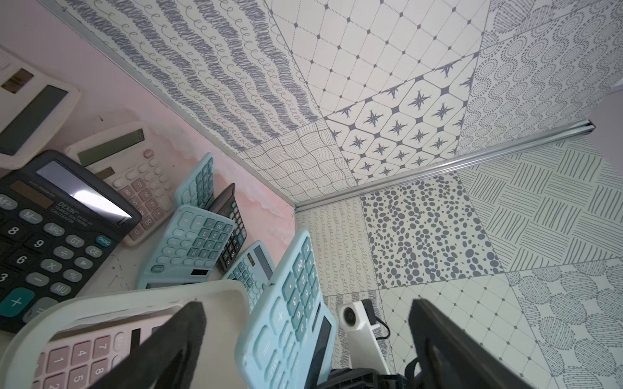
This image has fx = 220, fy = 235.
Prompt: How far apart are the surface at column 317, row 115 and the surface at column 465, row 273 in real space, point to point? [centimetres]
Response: 59.5cm

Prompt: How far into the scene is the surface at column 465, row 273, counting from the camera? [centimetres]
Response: 63.2cm

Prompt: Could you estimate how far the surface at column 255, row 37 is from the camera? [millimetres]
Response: 383mm

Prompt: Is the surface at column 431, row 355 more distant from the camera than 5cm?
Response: yes

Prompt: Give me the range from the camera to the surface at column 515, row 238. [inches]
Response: 24.3in

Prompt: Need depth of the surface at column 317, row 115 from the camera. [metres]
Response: 0.543m

